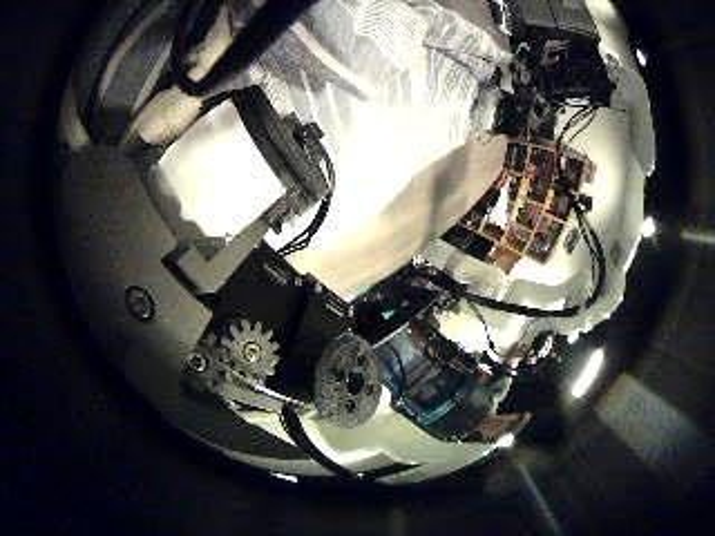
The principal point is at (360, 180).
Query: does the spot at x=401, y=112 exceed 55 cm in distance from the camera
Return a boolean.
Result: false
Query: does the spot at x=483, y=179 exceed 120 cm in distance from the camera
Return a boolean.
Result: false
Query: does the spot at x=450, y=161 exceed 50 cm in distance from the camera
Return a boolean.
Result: false
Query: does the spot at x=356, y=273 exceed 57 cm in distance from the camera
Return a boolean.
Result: false
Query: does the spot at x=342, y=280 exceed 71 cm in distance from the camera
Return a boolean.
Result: false
